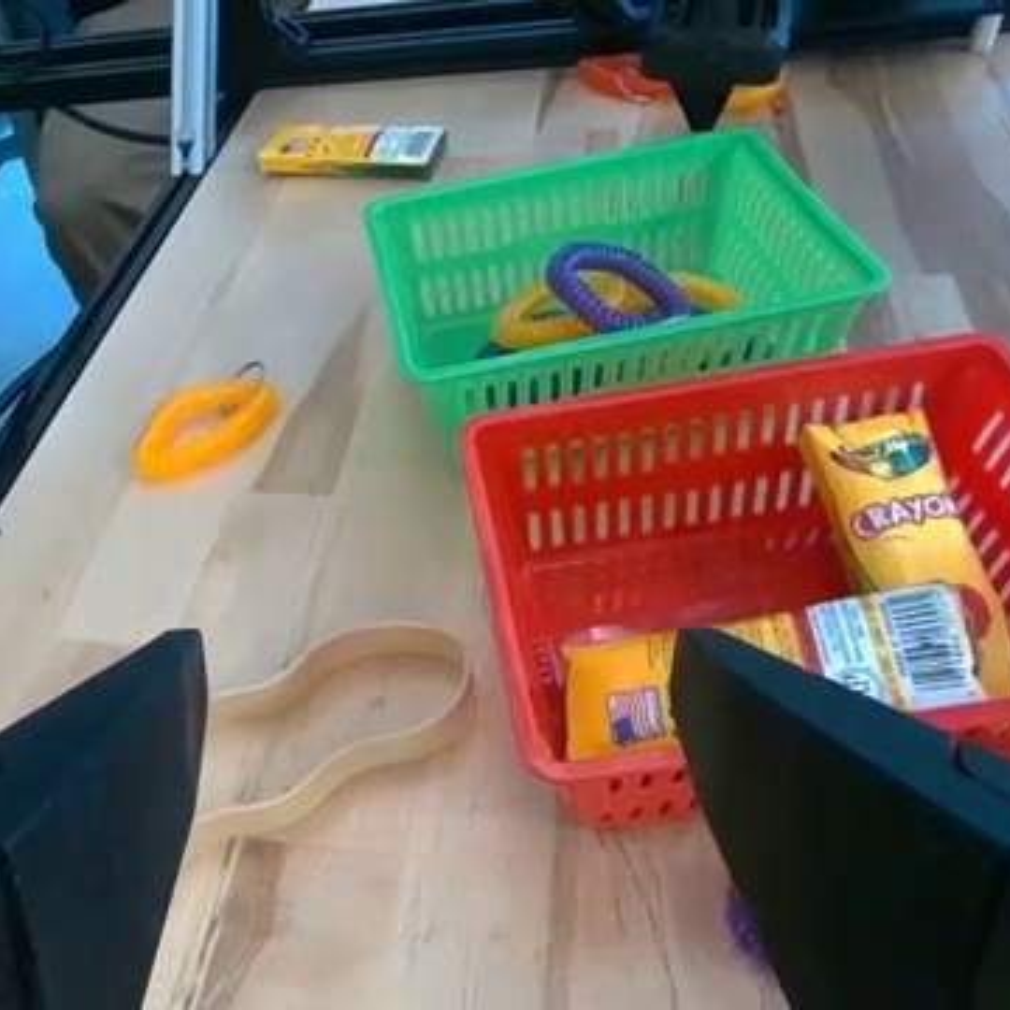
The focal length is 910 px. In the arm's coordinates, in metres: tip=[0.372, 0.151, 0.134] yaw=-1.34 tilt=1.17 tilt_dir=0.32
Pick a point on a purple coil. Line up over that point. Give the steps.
Purple coil: at (618, 262)
Spot straight below the gripper: below the picture
Error right in the picture ≈ 0.060 m
Error up in the picture ≈ 0.230 m
Picture right, in the arm's axes = (cos(yaw), sin(yaw)) = (cos(-1.34), sin(-1.34)) = (0.229, -0.973)
Picture up, in the arm's axes = (-sin(yaw), cos(yaw)) = (0.973, 0.229)
Move = error right · picture right + error up · picture up = 0.060 · (0.229, -0.973) + 0.230 · (0.973, 0.229) = (0.238, -0.006) m
Target = tip + move = (0.372, 0.151) + (0.238, -0.006) = (0.610, 0.145) m
Distance to move = √(0.238² + (-0.006)²) = 0.238 m
Lined up already (within 0.02 m)? 0.238 ≥ 0.02, so no
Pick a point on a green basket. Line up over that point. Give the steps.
Green basket: at (699, 200)
Spot straight below the gripper: below the picture
Error right in the picture ≈ 0.101 m
Error up in the picture ≈ 0.278 m
Picture right, in the arm's axes = (cos(yaw), sin(yaw)) = (cos(-1.34), sin(-1.34)) = (0.229, -0.973)
Picture up, in the arm's axes = (-sin(yaw), cos(yaw)) = (0.973, 0.229)
Move = error right · picture right + error up · picture up = 0.101 · (0.229, -0.973) + 0.278 · (0.973, 0.229) = (0.294, -0.035) m
Target = tip + move = (0.372, 0.151) + (0.294, -0.035) = (0.666, 0.116) m
Distance to move = √(0.294² + (-0.035)²) = 0.296 m
Lined up already (within 0.02 m)? 0.296 ≥ 0.02, so no
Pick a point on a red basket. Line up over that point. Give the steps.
Red basket: at (649, 517)
Spot straight below the gripper: below the picture
Error right in the picture ≈ 0.051 m
Error up in the picture ≈ 0.136 m
Picture right, in the arm's axes = (cos(yaw), sin(yaw)) = (cos(-1.34), sin(-1.34)) = (0.229, -0.973)
Picture up, in the arm's axes = (-sin(yaw), cos(yaw)) = (0.973, 0.229)
Move = error right · picture right + error up · picture up = 0.051 · (0.229, -0.973) + 0.136 · (0.973, 0.229) = (0.144, -0.018) m
Target = tip + move = (0.372, 0.151) + (0.144, -0.018) = (0.516, 0.133) m
Distance to move = √(0.144² + (-0.018)²) = 0.145 m
Lined up already (within 0.02 m)? 0.145 ≥ 0.02, so no
